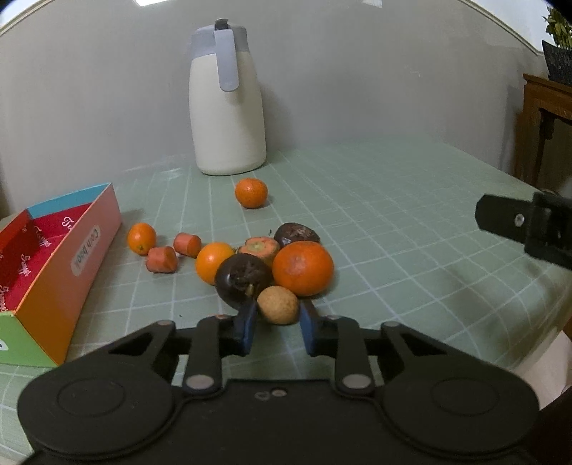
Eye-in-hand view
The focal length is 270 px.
Which sits closer to the camera, the grey lid at (203, 44) or the colourful divided cardboard box at (53, 265), in this frame? -> The colourful divided cardboard box is the nearer one.
is the dark purple fruit at (240, 279) thinner than 5cm across
Return a boolean. -> True
what depth is the small tan round fruit at (278, 305) at -> The camera is 15.7cm from the small tan round fruit at (278, 305).
Along the viewing direction, how far away is the dark purple fruit at (240, 279)? -> It's 16.8cm away.
